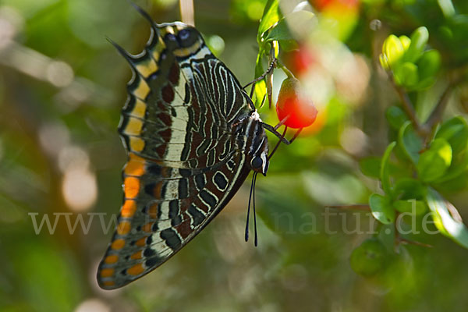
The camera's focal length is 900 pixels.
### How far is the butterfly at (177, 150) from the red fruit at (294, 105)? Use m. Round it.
0.03m

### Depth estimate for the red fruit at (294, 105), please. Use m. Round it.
0.15m

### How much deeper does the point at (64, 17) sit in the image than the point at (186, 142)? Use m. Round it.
0.07m

